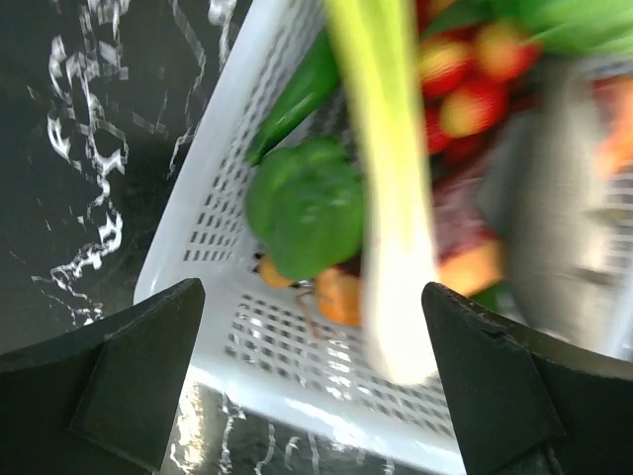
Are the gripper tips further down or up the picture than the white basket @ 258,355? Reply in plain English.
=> The gripper tips are further up in the picture.
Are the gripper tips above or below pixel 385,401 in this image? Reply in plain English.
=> The gripper tips appear above pixel 385,401 in the image.
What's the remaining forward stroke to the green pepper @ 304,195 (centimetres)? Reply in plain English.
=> Close to 7.6 centimetres.
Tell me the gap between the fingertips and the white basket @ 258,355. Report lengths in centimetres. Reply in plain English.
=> Around 7.6 centimetres, I'd say.
